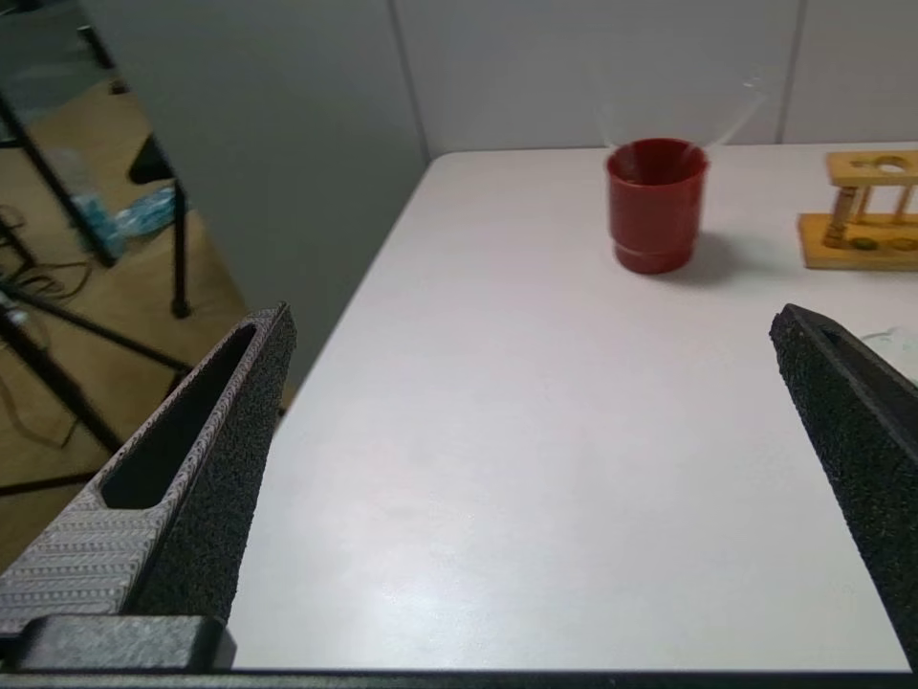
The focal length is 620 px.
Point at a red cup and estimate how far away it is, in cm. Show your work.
Pixel: (657, 166)
Edge pixels: (657, 138), (657, 273)
Size in the image = 273 - 138 = 135 px
True size: about 11.5 cm
Depth = focal length * true size / size in the image = 620 * 11.5 / 135 = 52.8 cm
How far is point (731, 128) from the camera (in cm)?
65.4
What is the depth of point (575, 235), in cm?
58.9
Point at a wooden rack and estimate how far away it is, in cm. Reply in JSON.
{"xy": [857, 237], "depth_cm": 51.0}
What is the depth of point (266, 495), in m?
0.43
